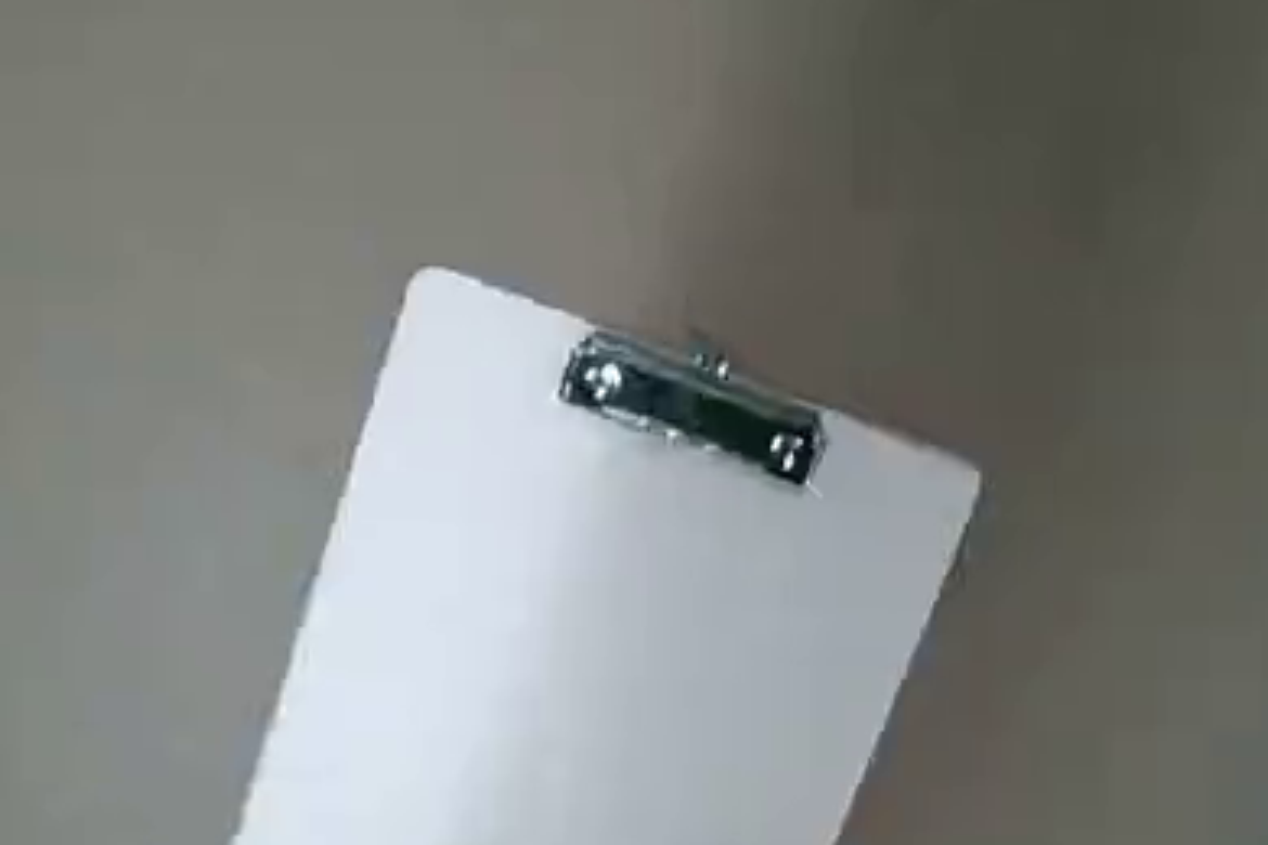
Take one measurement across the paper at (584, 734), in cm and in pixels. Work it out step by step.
True span: about 22.1 cm
Opposite edges: (301, 633), (840, 826)
Span in pixels = sqrt((840 - 301)^2 + (826 - 633)^2) = 573 px
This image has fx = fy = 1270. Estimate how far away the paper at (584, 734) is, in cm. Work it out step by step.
Depth = focal length * true span / span in pixels = 1270 * 22.1 / 573 = 49.0 cm
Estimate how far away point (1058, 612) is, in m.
0.492
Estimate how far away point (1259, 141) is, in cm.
46.2
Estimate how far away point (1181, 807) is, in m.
0.512
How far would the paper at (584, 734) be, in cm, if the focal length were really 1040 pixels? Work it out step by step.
Depth = focal length * true span / span in pixels = 1040 * 22.1 / 573 = 40.1 cm
